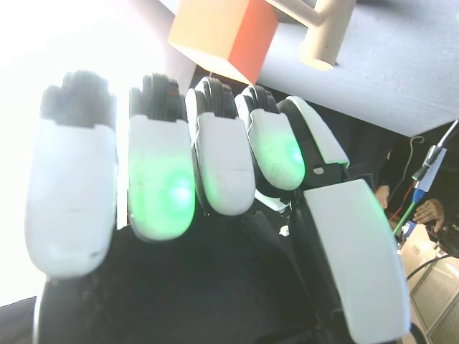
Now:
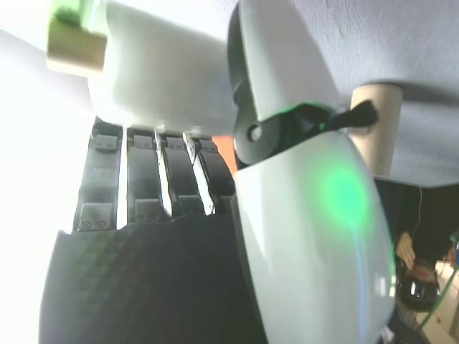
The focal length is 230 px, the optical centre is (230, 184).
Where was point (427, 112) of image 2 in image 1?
[383, 23]
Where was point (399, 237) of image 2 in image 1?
[378, 189]
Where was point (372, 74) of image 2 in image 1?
out of view
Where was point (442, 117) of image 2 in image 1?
[395, 30]
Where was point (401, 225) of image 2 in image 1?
[383, 180]
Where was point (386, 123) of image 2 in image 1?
[337, 17]
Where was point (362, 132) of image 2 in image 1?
[318, 22]
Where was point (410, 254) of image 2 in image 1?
[383, 205]
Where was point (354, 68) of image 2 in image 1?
out of view
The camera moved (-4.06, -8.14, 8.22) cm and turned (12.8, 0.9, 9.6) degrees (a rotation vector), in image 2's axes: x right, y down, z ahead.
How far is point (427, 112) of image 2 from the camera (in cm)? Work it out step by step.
In image 1: (383, 23)
Lens distortion: too large to triangulate
Estimated depth: about 19.6 cm
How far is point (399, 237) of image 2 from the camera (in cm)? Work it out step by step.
In image 1: (378, 189)
Lens distortion: too large to triangulate
Estimated depth: about 92.5 cm
